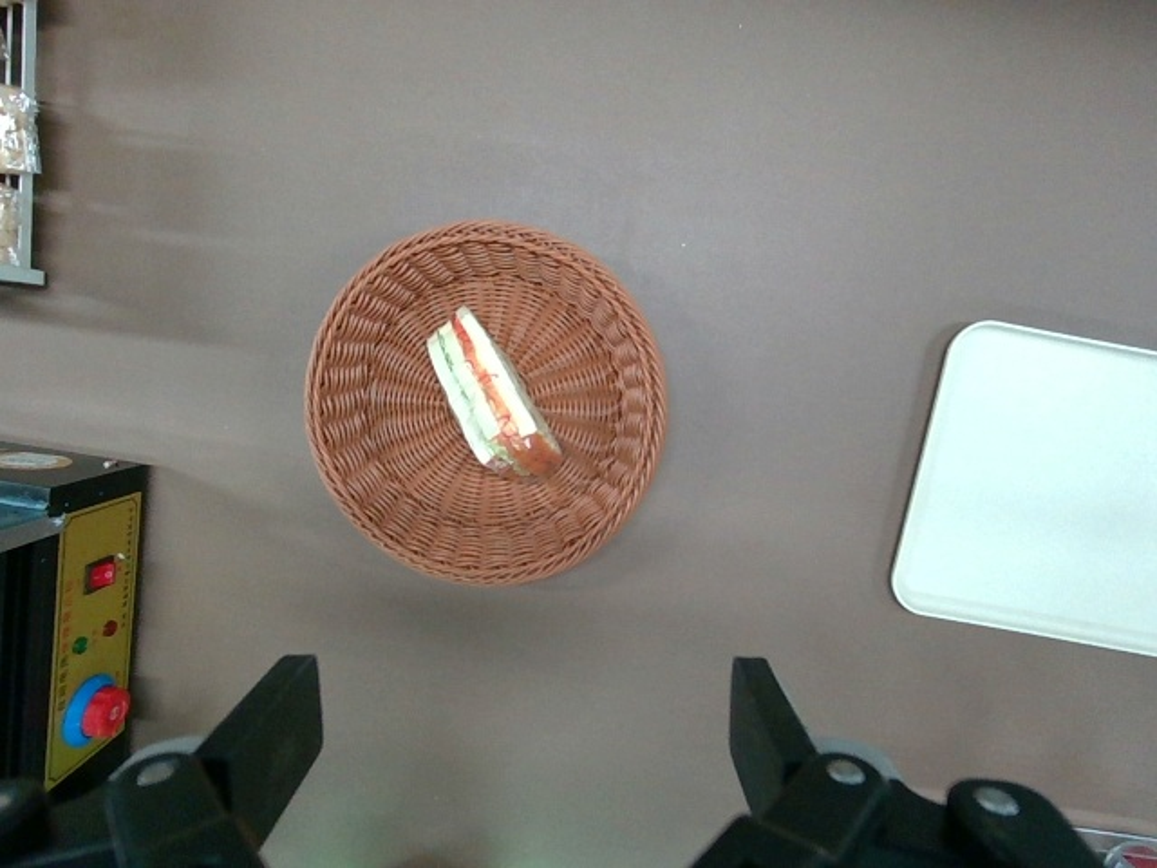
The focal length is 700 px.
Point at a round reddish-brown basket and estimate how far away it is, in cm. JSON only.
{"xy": [380, 452], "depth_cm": 61.2}
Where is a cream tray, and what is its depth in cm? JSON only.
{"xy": [1051, 487], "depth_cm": 61.8}
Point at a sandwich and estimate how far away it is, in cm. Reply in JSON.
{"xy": [487, 398], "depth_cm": 51.2}
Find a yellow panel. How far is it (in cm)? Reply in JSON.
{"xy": [82, 615], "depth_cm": 56.3}
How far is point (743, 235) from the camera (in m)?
0.595
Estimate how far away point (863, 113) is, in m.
0.580
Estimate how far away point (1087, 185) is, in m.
0.585
